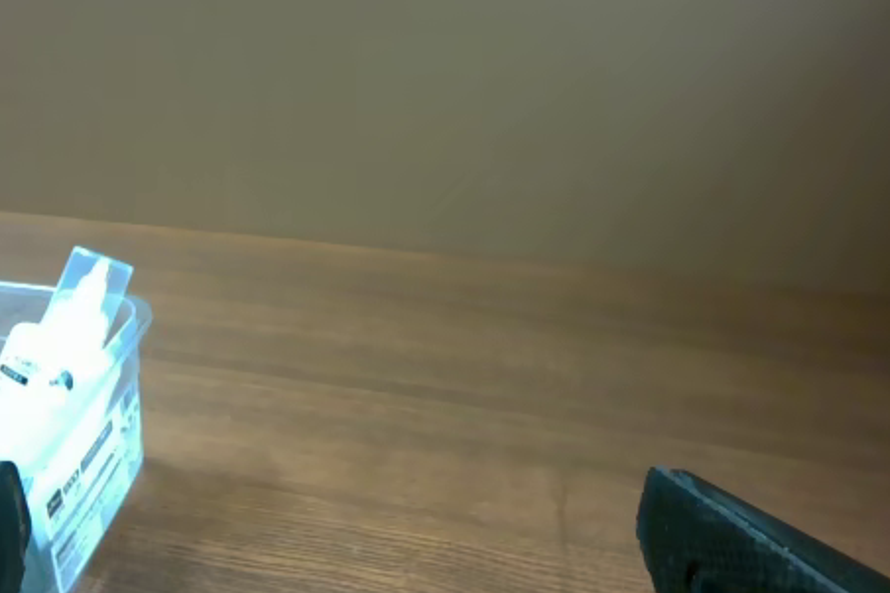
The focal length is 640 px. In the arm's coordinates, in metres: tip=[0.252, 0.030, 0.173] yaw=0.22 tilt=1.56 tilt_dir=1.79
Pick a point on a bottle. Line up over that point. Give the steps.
Bottle: pixel (52, 383)
Going straight down, the gripper lands: below the picture
Gap right in the picture ≈ -0.133 m
Gap up in the picture ≈ 0.169 m
Picture right, in the arm's axes = (cos(yaw), sin(yaw)) = (cos(0.22), sin(0.22)) = (0.976, 0.218)
Picture up, in the arm's axes = (-sin(yaw), cos(yaw)) = (-0.218, 0.976)
Move = gap right * picture right + gap up * picture up = -0.133 * (0.976, 0.218) + 0.169 * (-0.218, 0.976) = (-0.167, 0.136) m
New position = tip + move = (0.252, 0.030) + (-0.167, 0.136) = (0.085, 0.166) m
Length of the move = sqrt((-0.167)^2 + 0.136^2) = 0.215 m
Already lined up (within 0.02 m)? 0.215 >= 0.02, so no
